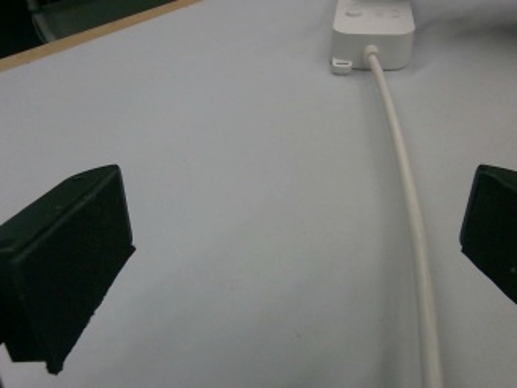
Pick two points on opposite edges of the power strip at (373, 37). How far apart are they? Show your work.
Actual size ≈ 6.5 cm
Endpoints: (332, 37), (412, 37)
Apparent size = 412 − 332 = 80 px
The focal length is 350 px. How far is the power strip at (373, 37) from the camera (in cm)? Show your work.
Depth = focal length × actual size / apparent size = 350 × 6.5 / 80 = 28.4 cm
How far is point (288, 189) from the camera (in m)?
0.214
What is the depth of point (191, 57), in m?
0.353
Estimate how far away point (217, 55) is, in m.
0.351
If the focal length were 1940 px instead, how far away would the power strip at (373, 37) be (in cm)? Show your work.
Depth = focal length × actual size / apparent size = 1940 × 6.5 / 80 = 157.6 cm
